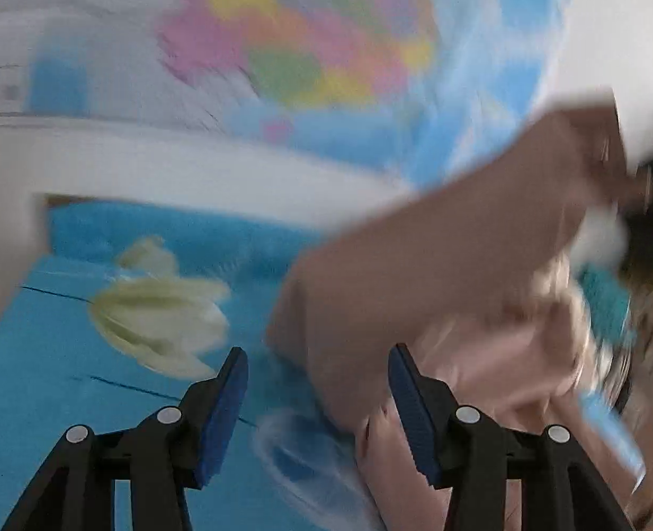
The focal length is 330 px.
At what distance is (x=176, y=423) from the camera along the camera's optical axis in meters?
0.069

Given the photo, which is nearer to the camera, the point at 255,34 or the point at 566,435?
the point at 566,435

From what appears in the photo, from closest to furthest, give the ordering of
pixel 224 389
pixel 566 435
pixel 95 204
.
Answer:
pixel 566 435 → pixel 224 389 → pixel 95 204

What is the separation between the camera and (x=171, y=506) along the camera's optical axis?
44mm

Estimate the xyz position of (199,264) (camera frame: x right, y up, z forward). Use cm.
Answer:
(-17.5, 0.2, 42.8)

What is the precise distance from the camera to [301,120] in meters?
0.390

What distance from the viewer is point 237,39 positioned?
307 millimetres

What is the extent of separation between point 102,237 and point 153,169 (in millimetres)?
120

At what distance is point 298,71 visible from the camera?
0.350 metres

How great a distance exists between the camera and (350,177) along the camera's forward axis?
45.6 centimetres

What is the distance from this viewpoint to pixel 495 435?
64mm

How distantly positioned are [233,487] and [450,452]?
0.208 meters

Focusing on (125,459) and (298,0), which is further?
(298,0)

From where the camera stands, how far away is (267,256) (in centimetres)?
46.3

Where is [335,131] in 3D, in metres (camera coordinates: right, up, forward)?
(0.013, 0.179, 0.411)

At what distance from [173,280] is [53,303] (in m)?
0.155

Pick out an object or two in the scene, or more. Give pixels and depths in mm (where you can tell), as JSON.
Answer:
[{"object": "blue bed sheet", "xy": [50, 362], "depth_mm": 205}, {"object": "coloured wall map", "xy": [315, 22], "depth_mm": 311}, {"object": "large dusty-pink shirt", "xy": [426, 267]}]

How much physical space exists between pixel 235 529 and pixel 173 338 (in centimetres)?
19.1
